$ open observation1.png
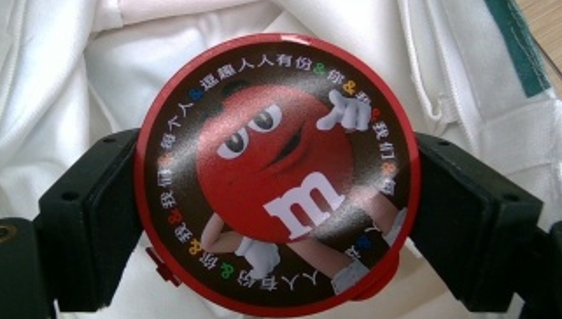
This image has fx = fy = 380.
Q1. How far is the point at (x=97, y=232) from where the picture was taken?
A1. 66 mm.

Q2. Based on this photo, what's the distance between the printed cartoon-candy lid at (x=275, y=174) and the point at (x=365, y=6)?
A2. 159 mm.

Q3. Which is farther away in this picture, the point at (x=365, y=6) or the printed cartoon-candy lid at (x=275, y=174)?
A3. The point at (x=365, y=6).

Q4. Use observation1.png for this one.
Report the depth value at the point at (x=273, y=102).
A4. 75 mm.

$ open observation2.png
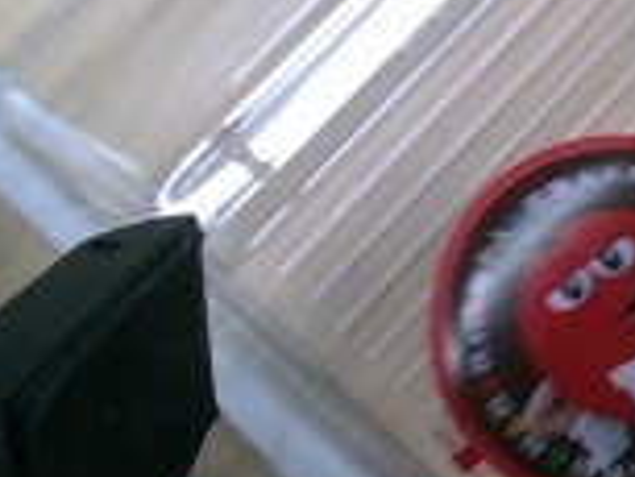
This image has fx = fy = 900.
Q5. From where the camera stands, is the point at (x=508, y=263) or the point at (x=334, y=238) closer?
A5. The point at (x=508, y=263).

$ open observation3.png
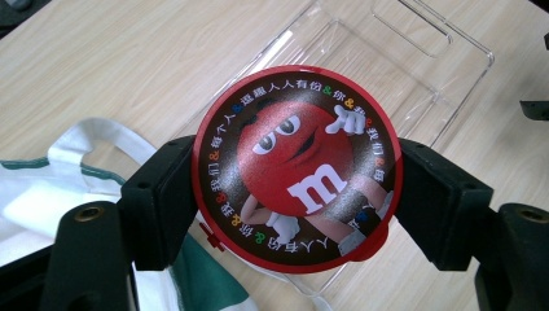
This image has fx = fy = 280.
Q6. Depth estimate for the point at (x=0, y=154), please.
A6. 288 mm.

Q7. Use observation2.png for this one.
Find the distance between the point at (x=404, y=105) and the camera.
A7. 238 mm.

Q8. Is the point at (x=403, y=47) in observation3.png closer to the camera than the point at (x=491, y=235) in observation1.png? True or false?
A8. False.

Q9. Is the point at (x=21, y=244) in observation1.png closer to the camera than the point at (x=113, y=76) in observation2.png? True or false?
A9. True.

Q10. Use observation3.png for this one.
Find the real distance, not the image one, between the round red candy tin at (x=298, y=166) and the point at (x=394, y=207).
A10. 29 mm.

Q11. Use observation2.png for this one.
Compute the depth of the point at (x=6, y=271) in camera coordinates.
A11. 247 mm.

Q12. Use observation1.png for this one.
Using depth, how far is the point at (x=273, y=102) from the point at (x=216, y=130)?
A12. 13 mm.

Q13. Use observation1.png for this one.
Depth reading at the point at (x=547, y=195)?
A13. 129 mm.

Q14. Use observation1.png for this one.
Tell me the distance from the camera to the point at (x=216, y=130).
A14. 75 mm.

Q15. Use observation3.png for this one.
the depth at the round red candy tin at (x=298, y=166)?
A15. 74 mm.

